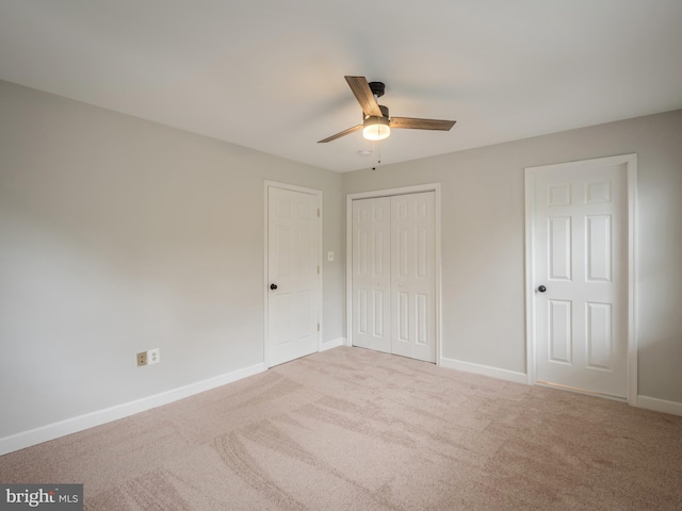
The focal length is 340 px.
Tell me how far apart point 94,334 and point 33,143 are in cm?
137

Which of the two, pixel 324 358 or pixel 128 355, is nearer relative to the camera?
pixel 128 355

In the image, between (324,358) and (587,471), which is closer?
(587,471)

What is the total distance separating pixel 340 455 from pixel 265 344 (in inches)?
69.5

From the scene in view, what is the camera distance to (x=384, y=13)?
1.55 m

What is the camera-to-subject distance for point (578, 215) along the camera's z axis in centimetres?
301

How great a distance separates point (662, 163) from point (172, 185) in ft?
13.1

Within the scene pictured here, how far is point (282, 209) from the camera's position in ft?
12.7

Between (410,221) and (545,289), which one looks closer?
(545,289)

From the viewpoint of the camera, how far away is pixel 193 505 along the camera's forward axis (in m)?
1.72

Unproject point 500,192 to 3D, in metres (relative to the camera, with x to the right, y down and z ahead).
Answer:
(1.59, -0.63, 3.39)

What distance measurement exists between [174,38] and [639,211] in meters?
3.48

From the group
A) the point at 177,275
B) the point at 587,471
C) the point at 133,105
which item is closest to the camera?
the point at 587,471

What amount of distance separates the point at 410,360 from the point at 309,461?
7.08 feet

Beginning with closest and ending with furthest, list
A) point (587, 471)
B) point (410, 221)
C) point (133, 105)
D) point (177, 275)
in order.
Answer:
point (587, 471) → point (133, 105) → point (177, 275) → point (410, 221)

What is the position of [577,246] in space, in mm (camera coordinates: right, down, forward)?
(2098, -81, 3021)

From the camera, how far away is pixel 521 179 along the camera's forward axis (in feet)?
10.7

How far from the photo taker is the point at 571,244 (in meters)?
3.04

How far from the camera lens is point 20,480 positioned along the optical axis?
189 centimetres

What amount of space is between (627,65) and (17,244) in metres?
3.90

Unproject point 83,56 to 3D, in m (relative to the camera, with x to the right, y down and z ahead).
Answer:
(-1.43, -1.10, 1.89)

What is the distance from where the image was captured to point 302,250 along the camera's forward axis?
4.11 m

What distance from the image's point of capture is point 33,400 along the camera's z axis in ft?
7.36
